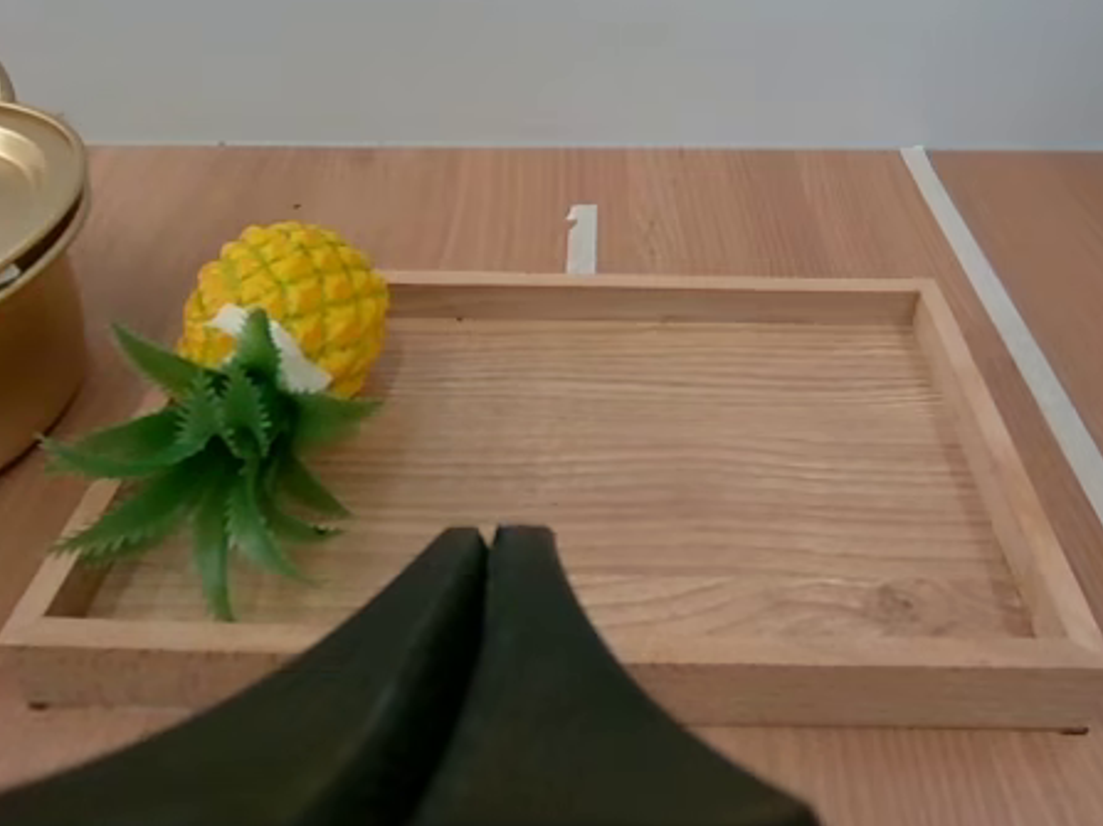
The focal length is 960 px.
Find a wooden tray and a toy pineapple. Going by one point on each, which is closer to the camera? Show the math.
Wooden tray: pixel (776, 477), depth ~ 28.9 cm
Toy pineapple: pixel (282, 341), depth ~ 26.0 cm
Compare the depths: 26.0 < 28.9
Closer to the camera: toy pineapple
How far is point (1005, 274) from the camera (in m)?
0.390
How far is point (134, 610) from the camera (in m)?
0.249
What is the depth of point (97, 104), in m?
0.473
